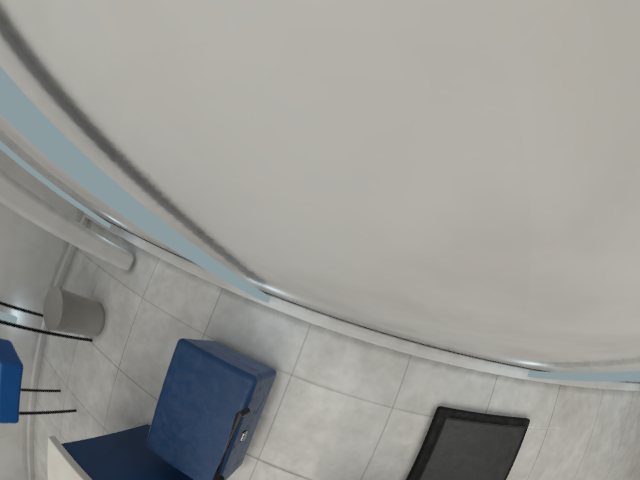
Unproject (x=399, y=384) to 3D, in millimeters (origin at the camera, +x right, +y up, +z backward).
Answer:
(441, -801, -1298)

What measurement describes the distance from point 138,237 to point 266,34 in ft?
6.92

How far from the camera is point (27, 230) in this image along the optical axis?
4.424ft

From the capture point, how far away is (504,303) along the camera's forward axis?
332 mm

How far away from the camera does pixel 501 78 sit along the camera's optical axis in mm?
83

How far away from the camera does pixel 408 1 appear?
2.79 inches

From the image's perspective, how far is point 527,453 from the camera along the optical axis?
970 mm

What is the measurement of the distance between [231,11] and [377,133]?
0.355 ft

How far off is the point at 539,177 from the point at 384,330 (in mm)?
1278

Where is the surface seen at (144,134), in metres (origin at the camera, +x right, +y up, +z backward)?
(-0.198, 0.119, -0.242)

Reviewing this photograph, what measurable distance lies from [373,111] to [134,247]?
223.5cm

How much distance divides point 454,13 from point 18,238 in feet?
9.60

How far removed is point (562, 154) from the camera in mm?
97

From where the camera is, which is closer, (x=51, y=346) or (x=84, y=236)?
(x=84, y=236)

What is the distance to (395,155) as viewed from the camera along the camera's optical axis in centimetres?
16.1

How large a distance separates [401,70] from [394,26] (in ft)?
0.08

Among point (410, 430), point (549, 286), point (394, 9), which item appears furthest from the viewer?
point (410, 430)

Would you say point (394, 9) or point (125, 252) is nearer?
point (394, 9)

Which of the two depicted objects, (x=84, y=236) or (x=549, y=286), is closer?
(x=549, y=286)

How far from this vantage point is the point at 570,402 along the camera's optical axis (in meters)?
1.03

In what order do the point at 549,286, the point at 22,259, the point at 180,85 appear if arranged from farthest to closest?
the point at 22,259 → the point at 549,286 → the point at 180,85

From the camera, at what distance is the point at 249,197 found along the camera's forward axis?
310mm

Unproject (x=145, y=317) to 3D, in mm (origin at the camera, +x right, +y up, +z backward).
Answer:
(-1231, -547, -1564)
